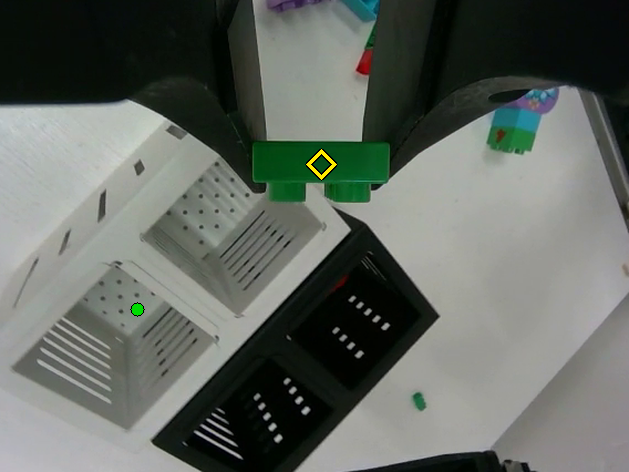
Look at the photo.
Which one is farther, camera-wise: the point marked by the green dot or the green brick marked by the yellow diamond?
The point marked by the green dot.
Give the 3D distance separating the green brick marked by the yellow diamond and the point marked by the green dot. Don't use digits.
Twenty-seven centimetres.
